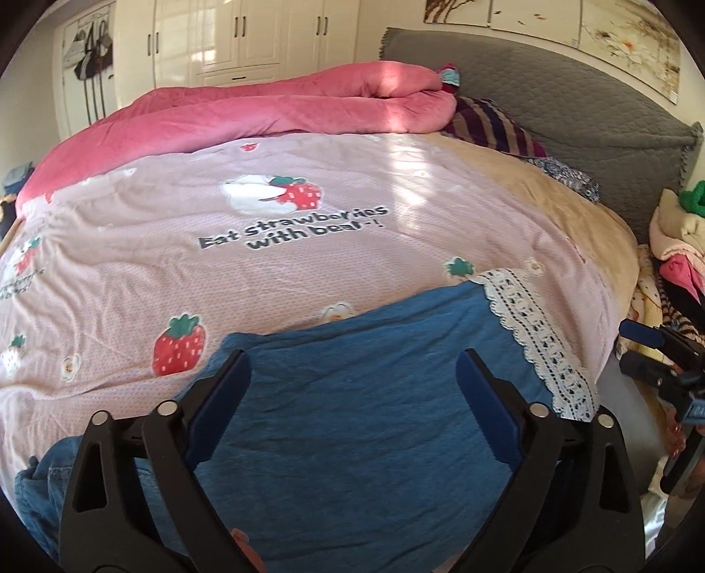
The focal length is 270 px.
Estimate depth: the spot at pixel (444, 351).
Approximately 20.2 cm.
What depth would a depth sensor at the camera report for the spot at pixel (428, 403)?
Approximately 17.5 cm.
Looking at this photo, would you say the spot at pixel (235, 458) is nearer to the camera than the spot at pixel (484, 423)?
No
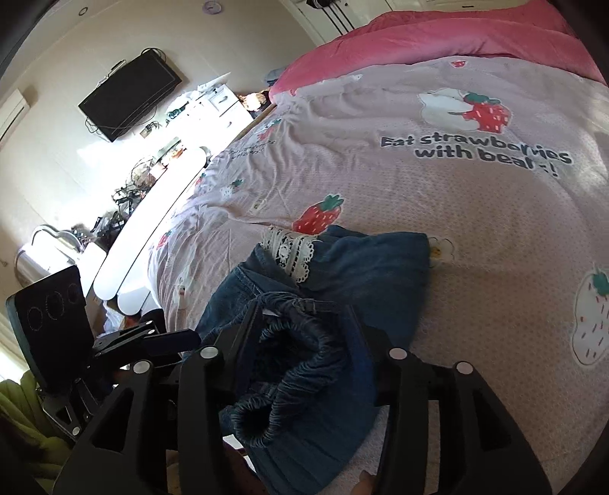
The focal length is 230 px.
Estimate depth: the spot at pixel (224, 139).
Approximately 152.9 cm.
What depth would a depth sensor at the camera report for the spot at pixel (185, 179)?
Approximately 138.8 cm.
Looking at this photo, would you say the spot at pixel (420, 118) is nearer to the camera than the spot at pixel (201, 289)?
Yes
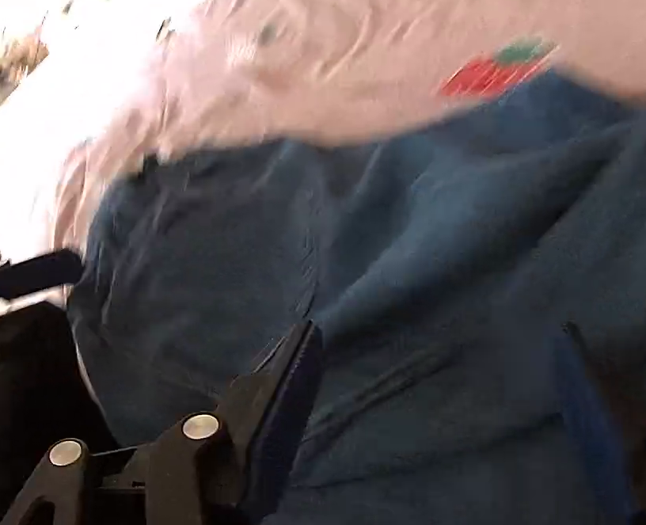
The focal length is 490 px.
Estimate depth: the spot at pixel (457, 86).
Approximately 25.7 cm.
What depth would a depth sensor at the camera report for the spot at pixel (592, 55)?
Approximately 21.2 cm.
Looking at this photo, would you say the spot at pixel (564, 316) is nearer to the camera than the spot at pixel (401, 85)?
Yes
